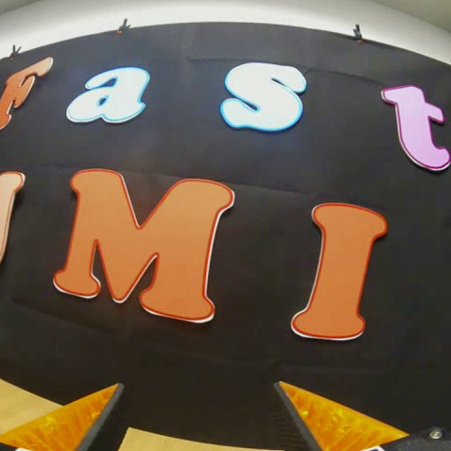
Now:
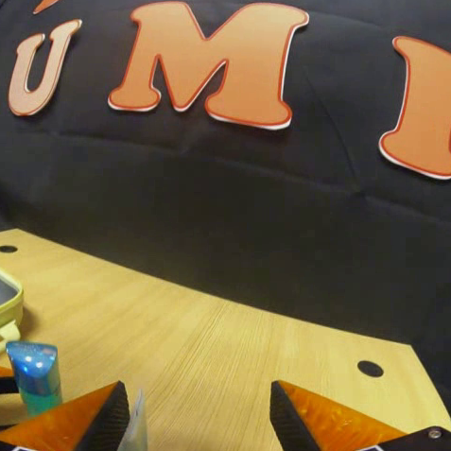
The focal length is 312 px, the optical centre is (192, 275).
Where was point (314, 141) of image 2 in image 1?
[234, 327]
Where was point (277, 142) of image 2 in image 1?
[202, 331]
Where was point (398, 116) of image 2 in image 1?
[310, 294]
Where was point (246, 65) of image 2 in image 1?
[174, 258]
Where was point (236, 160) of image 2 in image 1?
[164, 344]
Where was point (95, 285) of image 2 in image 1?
hidden
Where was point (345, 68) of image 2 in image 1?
[270, 247]
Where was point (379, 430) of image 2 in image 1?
on the gripper
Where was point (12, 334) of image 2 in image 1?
out of view
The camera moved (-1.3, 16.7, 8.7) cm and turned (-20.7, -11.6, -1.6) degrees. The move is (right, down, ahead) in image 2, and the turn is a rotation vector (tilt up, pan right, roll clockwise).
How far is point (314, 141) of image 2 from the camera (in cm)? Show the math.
Same point in image 1: (234, 327)
Lens distortion: too large to triangulate
Depth by eye: about 46.2 cm
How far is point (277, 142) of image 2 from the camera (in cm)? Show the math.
Same point in image 1: (202, 331)
Lens distortion: too large to triangulate
Depth by eye: about 48.3 cm
